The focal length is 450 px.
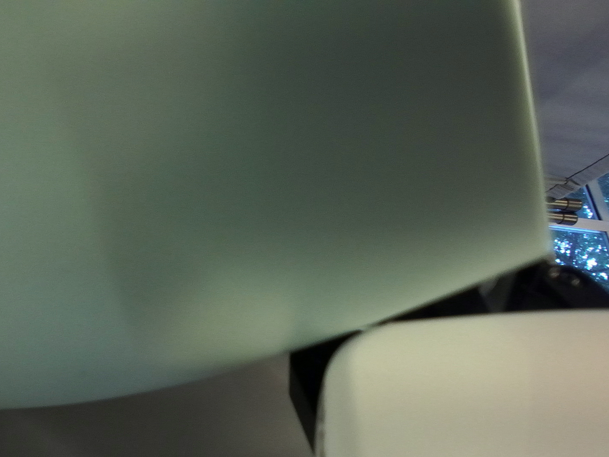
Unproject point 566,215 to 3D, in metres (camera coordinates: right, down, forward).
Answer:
(0.420, -0.021, 0.754)

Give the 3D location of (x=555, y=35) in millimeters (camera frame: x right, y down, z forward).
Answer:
(232, -179, 432)

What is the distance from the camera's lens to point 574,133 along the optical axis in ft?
1.862

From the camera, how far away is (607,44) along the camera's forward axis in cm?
43.9

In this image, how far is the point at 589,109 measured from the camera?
0.525 m

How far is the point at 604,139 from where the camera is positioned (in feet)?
1.881

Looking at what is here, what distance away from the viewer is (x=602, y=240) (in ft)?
5.128

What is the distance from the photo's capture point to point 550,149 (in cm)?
60.6

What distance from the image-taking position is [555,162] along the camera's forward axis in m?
0.634

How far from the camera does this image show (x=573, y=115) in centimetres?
53.6

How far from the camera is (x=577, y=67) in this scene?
466 millimetres
